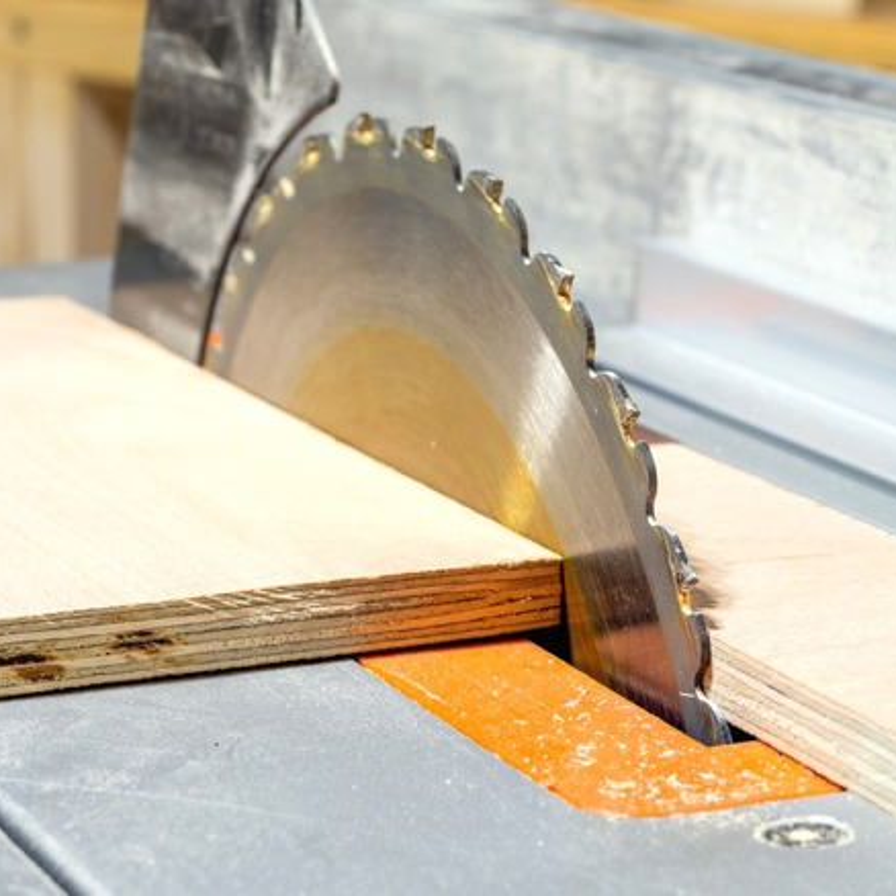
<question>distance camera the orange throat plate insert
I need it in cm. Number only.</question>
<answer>71.9</answer>
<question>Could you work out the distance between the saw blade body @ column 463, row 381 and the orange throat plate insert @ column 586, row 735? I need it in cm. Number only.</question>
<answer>11.5</answer>
